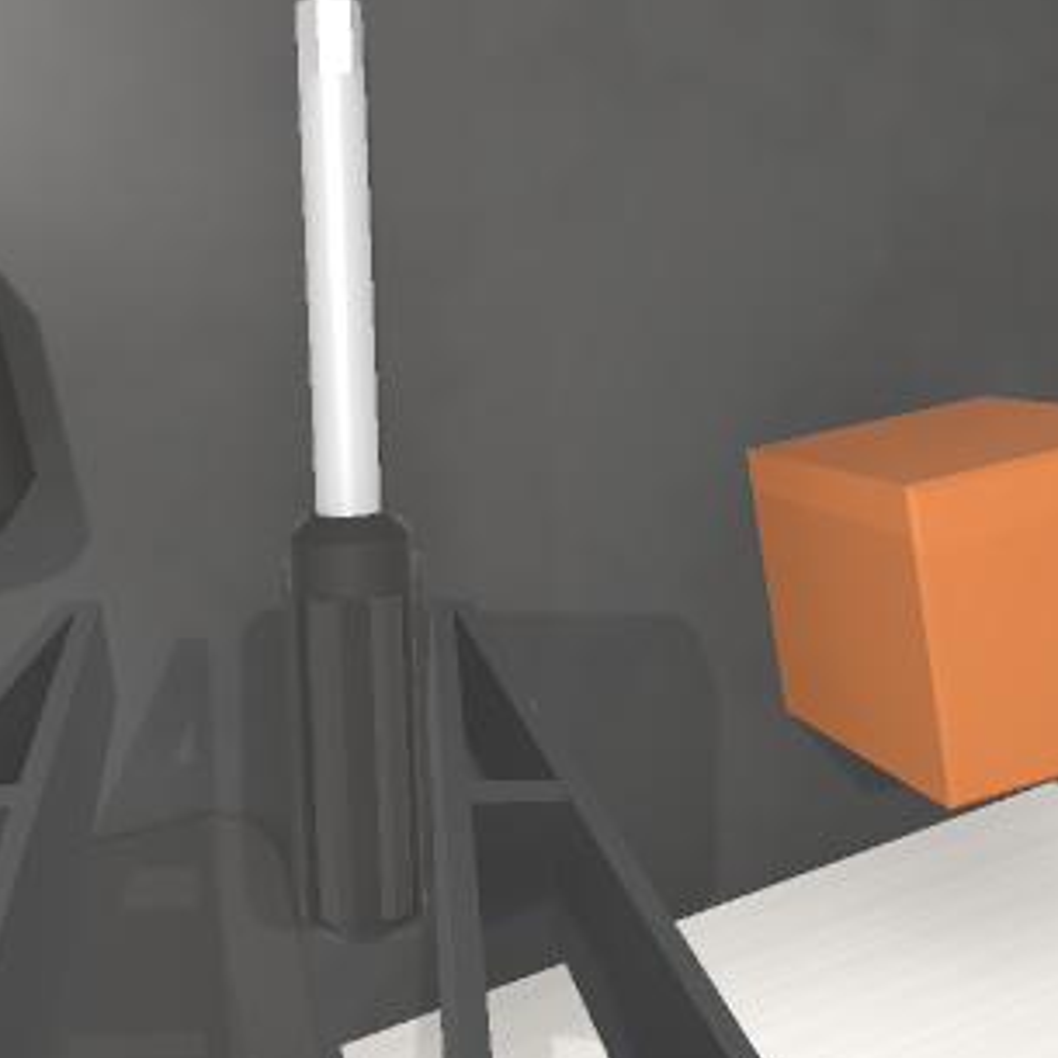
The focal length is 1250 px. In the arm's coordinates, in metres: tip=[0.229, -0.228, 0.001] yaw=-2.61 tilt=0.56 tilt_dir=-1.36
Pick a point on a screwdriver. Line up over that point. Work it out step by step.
Screwdriver: pixel (348, 549)
Going straight down, the gripper lands at: (224, 544)
Error right in the image ≈ 0.014 m
Error up in the image ≈ 0.002 m
Image right, in the arm's axes = (cos(yaw), sin(yaw)) = (cos(-2.61), sin(-2.61)) = (-0.862, -0.507)
Image up, in the arm's axes = (-sin(yaw), cos(yaw)) = (0.507, -0.862)
Move = error right * image right + error up * image up = 0.014 * (-0.862, -0.507) + 0.002 * (0.507, -0.862) = (-0.011, -0.009) m
New position = tip + move = (0.229, -0.228) + (-0.011, -0.009) = (0.218, -0.237) m
Distance to move = sqrt((-0.011)^2 + (-0.009)^2) = 0.014 m
Lined up before moving (within 0.02 m)? 0.014 < 0.02, so yes
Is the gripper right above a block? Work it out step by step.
Block: pixel (990, 591)
Going straight down, the gripper lands at: (224, 544)
Error right in the image ≈ 0.089 m
Error up in the image ≈ -0.002 m
Image right, in the arm's axes = (cos(yaw), sin(yaw)) = (cos(-2.61), sin(-2.61)) = (-0.862, -0.507)
Image up, in the arm's axes = (-sin(yaw), cos(yaw)) = (0.507, -0.862)
Move = error right * image right + error up * image up = 0.089 * (-0.862, -0.507) + (-0.002) * (0.507, -0.862) = (-0.078, -0.043) m
New position = tip + move = (0.229, -0.228) + (-0.078, -0.043) = (0.151, -0.271) m
Distance to move = sqrt((-0.078)^2 + (-0.043)^2) = 0.089 m
Lined up (within 0.02 m)? 0.089 >= 0.02, so no
